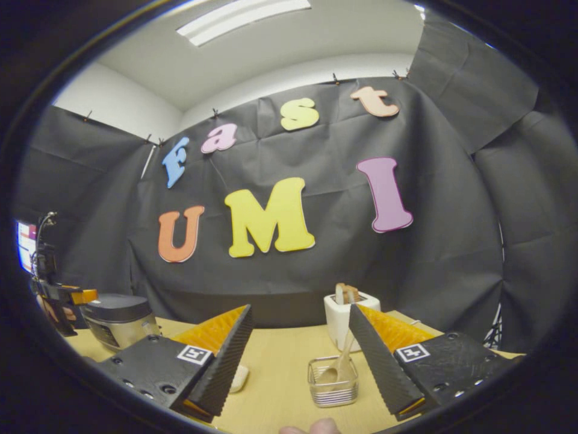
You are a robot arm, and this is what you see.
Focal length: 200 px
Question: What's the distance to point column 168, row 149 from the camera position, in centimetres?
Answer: 123.8

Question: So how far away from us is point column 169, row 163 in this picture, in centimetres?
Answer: 119.3

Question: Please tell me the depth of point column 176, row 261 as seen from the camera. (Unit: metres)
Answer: 0.901

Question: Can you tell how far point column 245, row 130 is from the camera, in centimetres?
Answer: 101.1

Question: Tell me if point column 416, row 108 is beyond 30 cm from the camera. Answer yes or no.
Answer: yes

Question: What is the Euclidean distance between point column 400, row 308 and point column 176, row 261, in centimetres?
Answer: 107.2

